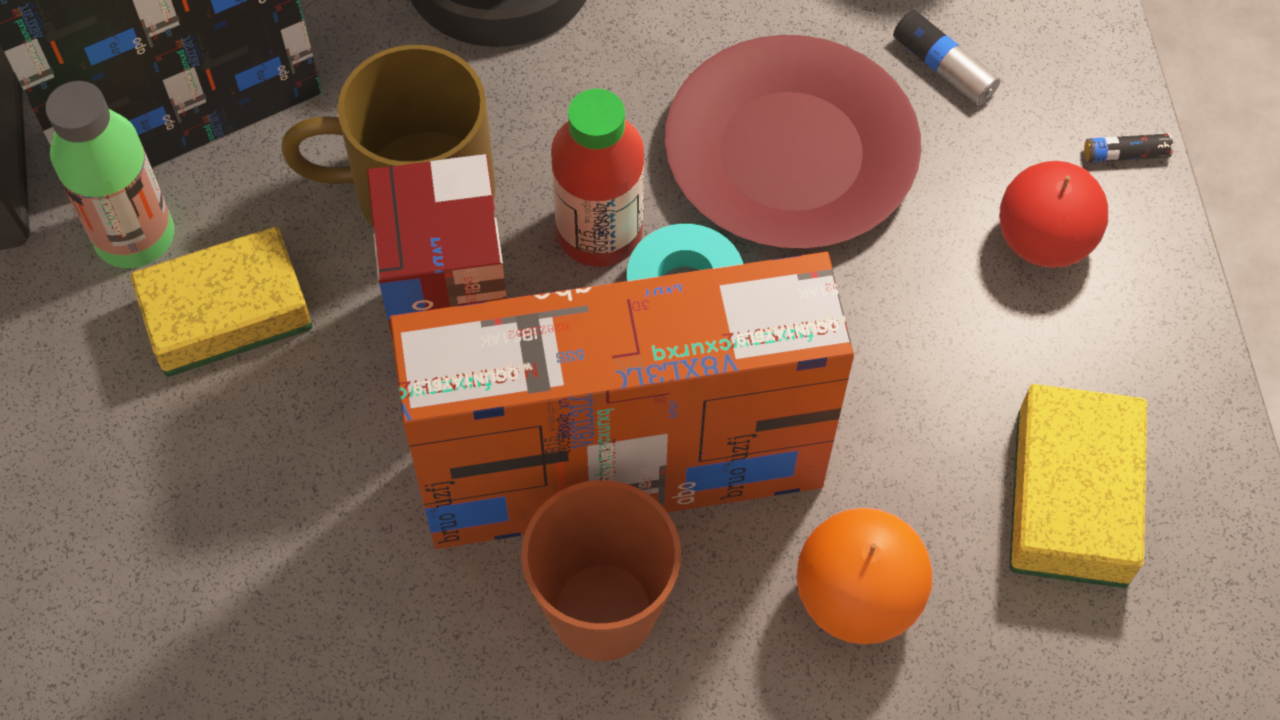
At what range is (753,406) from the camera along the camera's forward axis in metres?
0.896

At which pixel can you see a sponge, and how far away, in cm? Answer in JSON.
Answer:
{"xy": [1079, 486], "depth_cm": 96.8}

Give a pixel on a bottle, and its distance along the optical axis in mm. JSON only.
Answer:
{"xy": [598, 180], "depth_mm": 992}

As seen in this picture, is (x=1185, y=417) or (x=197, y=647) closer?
(x=197, y=647)

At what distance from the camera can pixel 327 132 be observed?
40.32 inches

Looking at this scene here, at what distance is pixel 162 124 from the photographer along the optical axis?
1.069m

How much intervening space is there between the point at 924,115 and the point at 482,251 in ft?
1.077

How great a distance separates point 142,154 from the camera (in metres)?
1.007

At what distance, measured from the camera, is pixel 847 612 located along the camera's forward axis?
919 mm

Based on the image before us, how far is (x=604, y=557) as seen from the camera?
97.2 centimetres

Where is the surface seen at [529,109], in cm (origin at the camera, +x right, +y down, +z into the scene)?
(-6.7, -15.2, 111.8)

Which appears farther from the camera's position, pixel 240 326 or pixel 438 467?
pixel 240 326

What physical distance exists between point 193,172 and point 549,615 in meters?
0.379

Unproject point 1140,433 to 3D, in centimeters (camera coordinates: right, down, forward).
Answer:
(26.6, 3.9, 98.3)

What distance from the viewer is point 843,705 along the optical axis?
37.36 inches

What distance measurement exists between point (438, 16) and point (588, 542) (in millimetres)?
361

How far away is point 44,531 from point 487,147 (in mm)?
319

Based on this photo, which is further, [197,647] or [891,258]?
[891,258]

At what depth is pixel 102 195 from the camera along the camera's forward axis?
3.271ft
